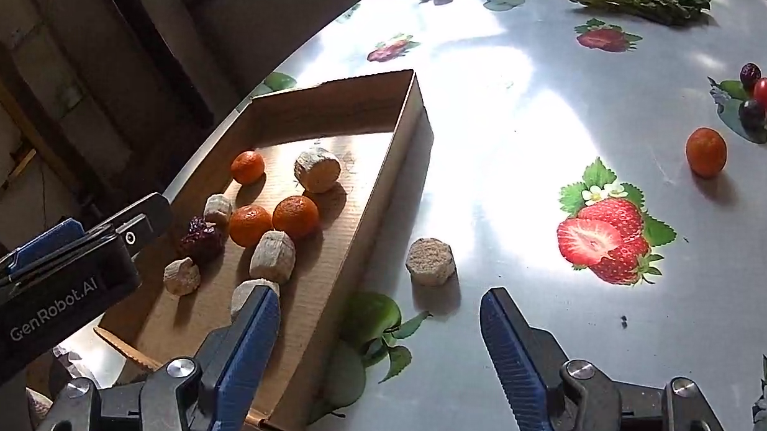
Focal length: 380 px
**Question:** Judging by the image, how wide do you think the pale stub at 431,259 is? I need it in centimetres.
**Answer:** 2.7 centimetres

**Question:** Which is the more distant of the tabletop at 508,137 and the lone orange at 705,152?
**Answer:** the tabletop

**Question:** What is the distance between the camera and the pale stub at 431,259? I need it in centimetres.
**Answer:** 20.5 centimetres

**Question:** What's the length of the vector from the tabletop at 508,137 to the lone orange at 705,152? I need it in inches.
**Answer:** 5.9 inches

